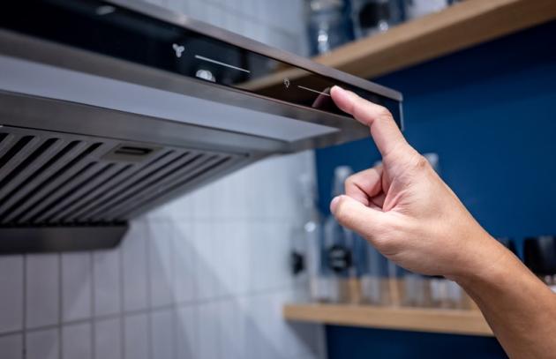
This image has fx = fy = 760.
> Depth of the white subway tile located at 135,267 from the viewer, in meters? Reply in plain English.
The white subway tile located at 135,267 lies at roughly 1.610 meters from the camera.
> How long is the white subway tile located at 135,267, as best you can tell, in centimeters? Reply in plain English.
In the real world, the longest dimension of the white subway tile located at 135,267 is about 19.0 centimeters.
